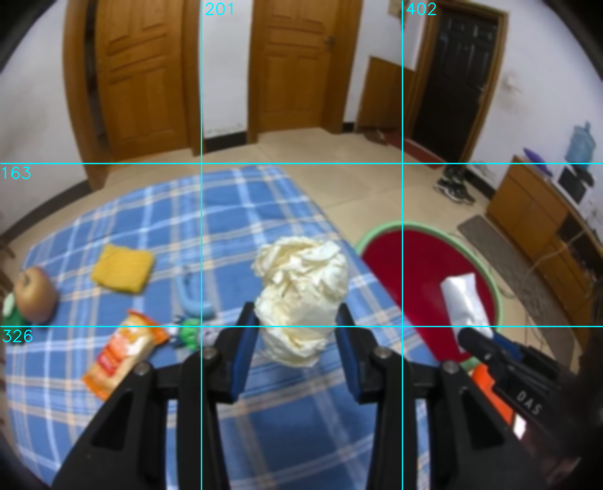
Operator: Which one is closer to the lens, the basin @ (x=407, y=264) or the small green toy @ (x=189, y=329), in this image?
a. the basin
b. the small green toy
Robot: b. the small green toy
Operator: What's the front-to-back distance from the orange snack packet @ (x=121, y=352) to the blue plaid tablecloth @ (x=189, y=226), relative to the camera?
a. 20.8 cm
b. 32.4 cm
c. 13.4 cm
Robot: c. 13.4 cm
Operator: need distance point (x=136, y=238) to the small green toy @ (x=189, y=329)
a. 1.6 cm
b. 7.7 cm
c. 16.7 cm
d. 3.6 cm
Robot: c. 16.7 cm
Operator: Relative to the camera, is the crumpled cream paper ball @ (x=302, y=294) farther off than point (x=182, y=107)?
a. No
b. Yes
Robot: a. No
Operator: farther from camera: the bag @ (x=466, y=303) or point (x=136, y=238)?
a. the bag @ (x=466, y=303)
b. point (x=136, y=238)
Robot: b. point (x=136, y=238)
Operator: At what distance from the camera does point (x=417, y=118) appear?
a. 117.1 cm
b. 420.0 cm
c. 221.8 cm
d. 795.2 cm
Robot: c. 221.8 cm
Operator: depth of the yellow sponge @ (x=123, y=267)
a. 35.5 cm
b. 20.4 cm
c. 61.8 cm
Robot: b. 20.4 cm
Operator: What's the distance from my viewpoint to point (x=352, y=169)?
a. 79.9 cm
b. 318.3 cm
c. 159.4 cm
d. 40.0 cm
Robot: c. 159.4 cm
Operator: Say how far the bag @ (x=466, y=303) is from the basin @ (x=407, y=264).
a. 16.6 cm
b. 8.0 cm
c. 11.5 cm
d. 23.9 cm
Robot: d. 23.9 cm
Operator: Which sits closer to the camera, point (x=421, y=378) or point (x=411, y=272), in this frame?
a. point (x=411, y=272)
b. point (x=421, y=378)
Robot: b. point (x=421, y=378)
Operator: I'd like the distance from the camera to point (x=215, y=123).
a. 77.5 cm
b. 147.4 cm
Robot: b. 147.4 cm
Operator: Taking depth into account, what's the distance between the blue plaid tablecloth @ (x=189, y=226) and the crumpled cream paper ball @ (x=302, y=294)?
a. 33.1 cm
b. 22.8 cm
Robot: b. 22.8 cm
